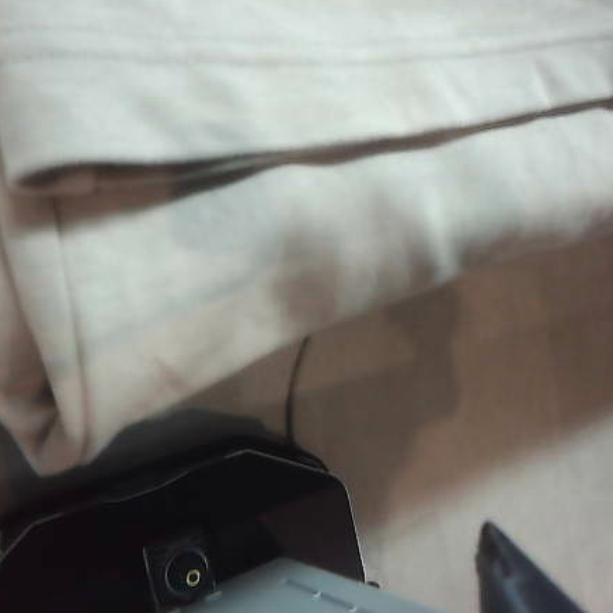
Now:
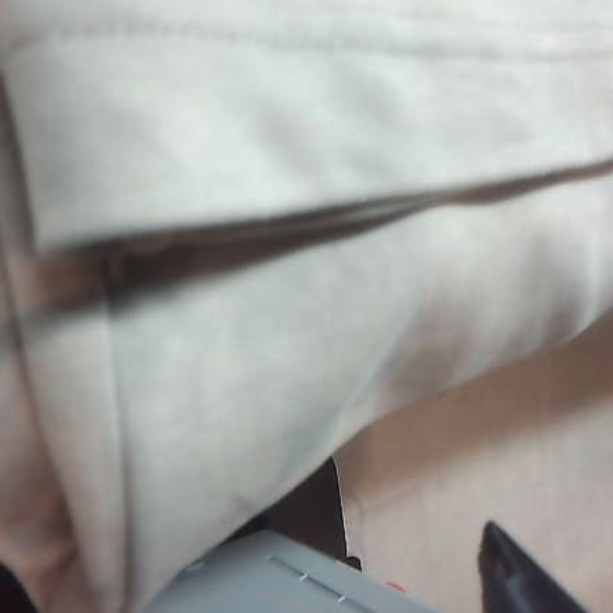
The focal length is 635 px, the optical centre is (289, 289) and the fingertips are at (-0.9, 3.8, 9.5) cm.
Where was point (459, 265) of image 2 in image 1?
[311, 207]
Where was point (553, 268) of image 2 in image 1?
[396, 214]
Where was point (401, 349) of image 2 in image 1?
[282, 273]
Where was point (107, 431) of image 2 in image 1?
[61, 303]
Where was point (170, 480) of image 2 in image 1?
[106, 337]
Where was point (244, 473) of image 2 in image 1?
[162, 343]
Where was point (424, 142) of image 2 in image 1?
[262, 119]
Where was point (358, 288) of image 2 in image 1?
[234, 220]
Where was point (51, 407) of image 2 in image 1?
[24, 288]
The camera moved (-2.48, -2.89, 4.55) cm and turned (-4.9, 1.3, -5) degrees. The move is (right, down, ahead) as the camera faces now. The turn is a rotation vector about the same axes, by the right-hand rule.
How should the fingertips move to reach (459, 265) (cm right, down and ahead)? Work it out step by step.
Same point in image 1: (311, 207)
Lens distortion: small
Without the rotation = (311, 207) rotated by (4.9, -1.3, 5) degrees = (306, 153)
Disparity in x = 306 - 459 = -153 px
Pixels from centre = 306 - 289 = 17 px
Depth = (focal length * move right - pixels from centre * move ahead) / disparity = (635 * (-2.48) - 17 * 4.55) / (-153) = (-1574.8 - 77.35) / (-153) = -1652.15 / (-153) = 10.8 cm
Right of the camera = (x - centre x) * depth / focal length = (459 - 289) * 10.8 / 635 = 2.9 cm
Down from the camera = (y - centre y) * depth / focal length = (265 - 289) * 10.8 / 635 = -0.4 cm
Offset = (right, down, depth) - fingertips = (2.9, -0.4, 10.8) - (-0.9, 3.8, 9.5) = (3.8, -4.2, 1.3) cm
Between the fingers? no
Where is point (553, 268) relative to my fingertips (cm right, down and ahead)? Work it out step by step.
Same point in image 1: (396, 214)
Lens distortion: small
Without the rotation = (396, 214) rotated by (4.9, -1.3, 5) degrees = (391, 168)
Disparity in x = 391 - 553 = -162 px
Pixels from centre = 391 - 289 = 102 px
Depth = (focal length * move right - pixels from centre * move ahead) / disparity = (635 * (-2.48) - 102 * 4.55) / (-162) = (-1574.8 - 464.1) / (-162) = -2038.9 / (-162) = 12.6 cm
Right of the camera = (x - centre x) * depth / focal length = (553 - 289) * 12.6 / 635 = 5.2 cm
Down from the camera = (y - centre y) * depth / focal length = (268 - 289) * 12.6 / 635 = -0.4 cm
Offset = (right, down, depth) - fingertips = (5.2, -0.4, 12.6) - (-0.9, 3.8, 9.5) = (6.1, -4.2, 3.1) cm
Between the fingers? no
